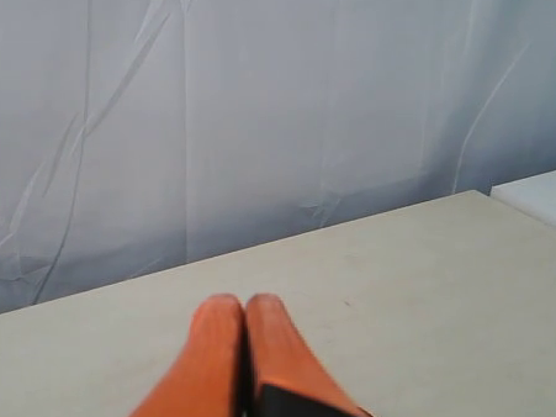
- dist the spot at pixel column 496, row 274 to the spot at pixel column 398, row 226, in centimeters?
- ~17.6 cm
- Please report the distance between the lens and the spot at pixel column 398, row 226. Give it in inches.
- ~41.1 in
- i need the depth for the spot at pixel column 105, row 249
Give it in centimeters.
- ~87.1 cm
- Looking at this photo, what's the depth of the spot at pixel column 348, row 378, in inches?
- ~27.8 in
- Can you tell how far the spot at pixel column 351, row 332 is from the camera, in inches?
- ~30.7 in
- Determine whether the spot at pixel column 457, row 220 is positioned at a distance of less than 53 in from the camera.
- yes
